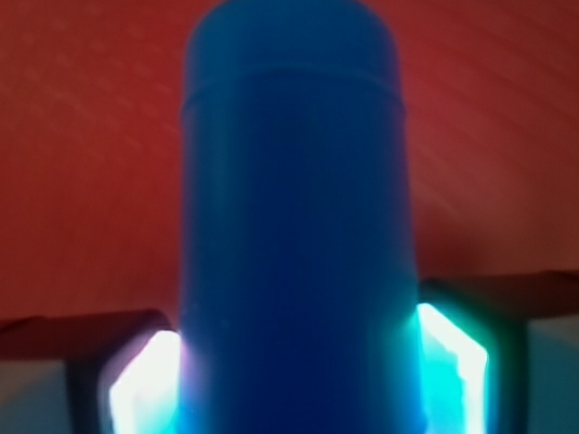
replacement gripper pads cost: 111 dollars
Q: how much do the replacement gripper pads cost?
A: the replacement gripper pads cost 111 dollars.
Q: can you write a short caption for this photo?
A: a close-up of a smooth blue cylinder against a red background.
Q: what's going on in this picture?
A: a blue rounded object is seen up close over a red surface, with dark gripper parts and bright glowing spots on either side of it near the bottom.
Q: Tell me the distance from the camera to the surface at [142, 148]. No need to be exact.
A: 9 cm.
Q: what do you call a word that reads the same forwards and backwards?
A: a palindrome
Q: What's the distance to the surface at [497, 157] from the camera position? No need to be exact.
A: 8 cm.
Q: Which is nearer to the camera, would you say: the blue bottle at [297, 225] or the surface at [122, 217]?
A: The blue bottle at [297, 225].
